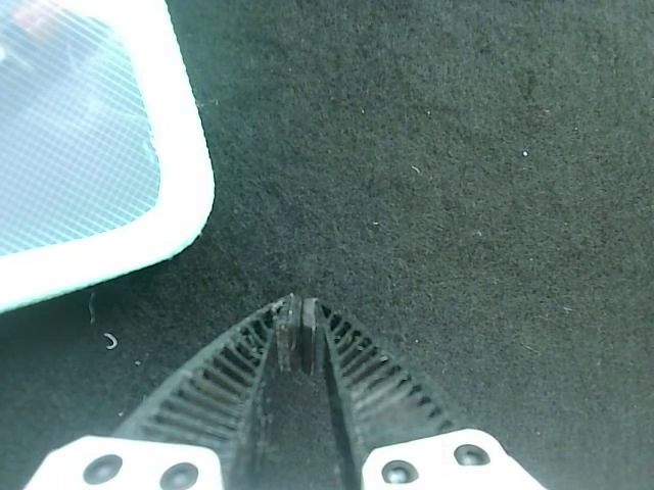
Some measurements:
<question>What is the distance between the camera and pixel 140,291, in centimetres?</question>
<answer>Around 15.9 centimetres</answer>
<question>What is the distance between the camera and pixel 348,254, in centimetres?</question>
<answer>Around 17.6 centimetres</answer>
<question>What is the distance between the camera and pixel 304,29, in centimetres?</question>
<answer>Around 18.4 centimetres</answer>
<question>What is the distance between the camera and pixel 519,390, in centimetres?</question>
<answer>Around 18.6 centimetres</answer>
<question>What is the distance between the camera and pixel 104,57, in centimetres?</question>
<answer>Around 15.3 centimetres</answer>
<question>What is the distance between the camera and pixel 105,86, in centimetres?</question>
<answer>Around 15.3 centimetres</answer>
